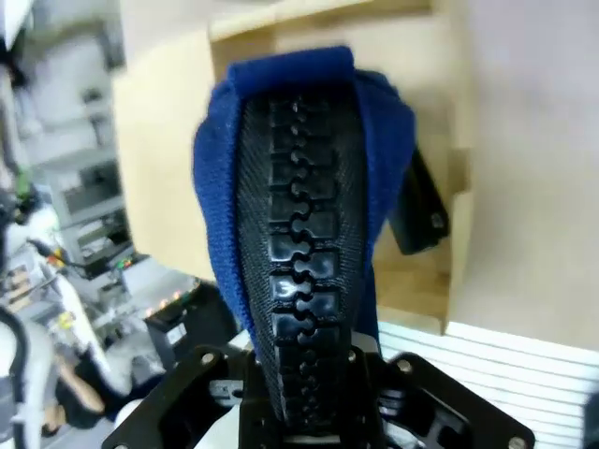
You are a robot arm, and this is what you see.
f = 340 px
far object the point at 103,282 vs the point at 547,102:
the point at 103,282
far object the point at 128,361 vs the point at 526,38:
the point at 128,361
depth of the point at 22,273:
1.99m
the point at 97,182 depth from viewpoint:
2.23m
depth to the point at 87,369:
1.95m
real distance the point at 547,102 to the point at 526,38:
0.05m
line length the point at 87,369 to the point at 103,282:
0.71m
